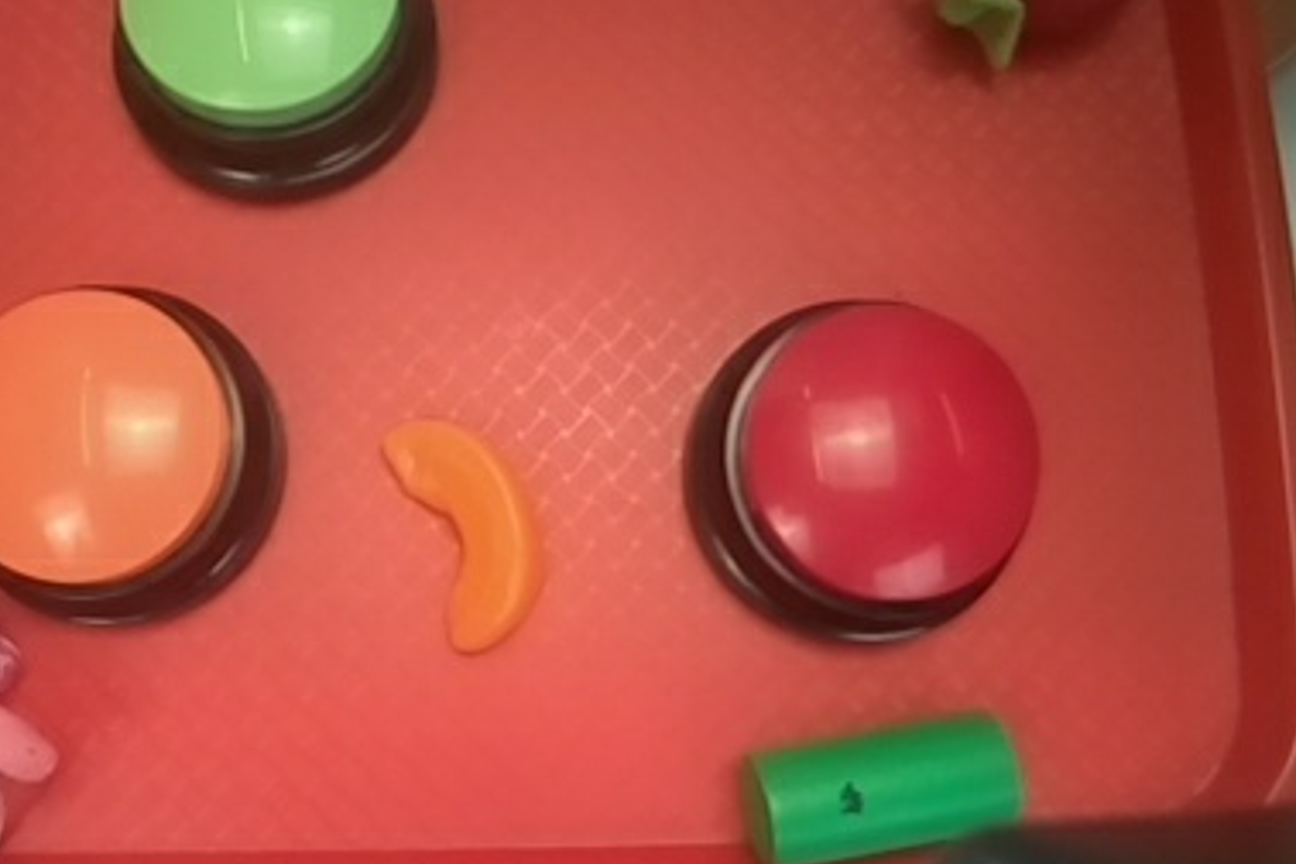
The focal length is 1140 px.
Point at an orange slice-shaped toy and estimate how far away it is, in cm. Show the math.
Location: (471, 533)
Edges: (435, 420), (511, 633)
Apparent size = √((511 - 435)² + (633 - 420)²) = 226 px
Real size ≈ 5.8 cm
Depth = focal length · real size / apparent size = 1140 · 5.8 / 226 = 29.3 cm
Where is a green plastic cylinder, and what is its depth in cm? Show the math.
Location: (879, 790)
Edges: (748, 819), (1020, 765)
Apparent size = √((1020 - 748)² + (819 - 765)²) = 277 px
Real size ≈ 6.6 cm
Depth = focal length · real size / apparent size = 1140 · 6.6 / 277 = 27.2 cm
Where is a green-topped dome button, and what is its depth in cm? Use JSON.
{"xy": [258, 1], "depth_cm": 27.5}
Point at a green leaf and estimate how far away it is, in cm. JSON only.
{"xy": [982, 5], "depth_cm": 28.6}
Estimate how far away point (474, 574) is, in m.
0.291
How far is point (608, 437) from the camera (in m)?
0.299
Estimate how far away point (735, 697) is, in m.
0.294
